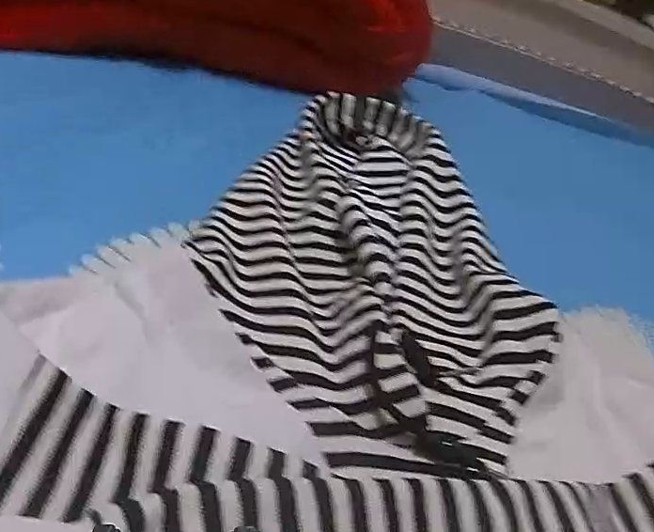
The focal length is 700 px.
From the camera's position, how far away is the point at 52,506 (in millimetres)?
240

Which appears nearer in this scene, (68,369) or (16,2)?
(68,369)

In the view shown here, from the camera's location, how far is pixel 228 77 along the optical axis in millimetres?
702

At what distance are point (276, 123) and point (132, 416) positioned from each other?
0.397m

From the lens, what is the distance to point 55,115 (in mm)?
540

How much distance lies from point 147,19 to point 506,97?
1.594 ft

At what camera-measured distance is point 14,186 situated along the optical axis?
0.438 metres

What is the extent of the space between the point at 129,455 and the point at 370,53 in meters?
0.531

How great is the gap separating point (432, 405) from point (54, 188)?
0.935 feet

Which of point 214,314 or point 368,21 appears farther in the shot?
point 368,21

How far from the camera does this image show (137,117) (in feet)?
1.884

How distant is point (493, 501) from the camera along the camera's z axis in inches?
12.54

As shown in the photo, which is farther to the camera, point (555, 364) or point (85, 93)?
point (85, 93)

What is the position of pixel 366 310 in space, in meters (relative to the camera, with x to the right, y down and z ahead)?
(0.022, 0.024, 0.388)

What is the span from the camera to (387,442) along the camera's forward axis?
330mm

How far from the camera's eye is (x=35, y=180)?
0.451 metres

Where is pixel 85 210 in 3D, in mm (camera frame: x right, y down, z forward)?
(-156, -39, 437)

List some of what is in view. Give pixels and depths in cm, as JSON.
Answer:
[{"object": "black-and-white striped hooded garment", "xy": [290, 466], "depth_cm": 29.6}]
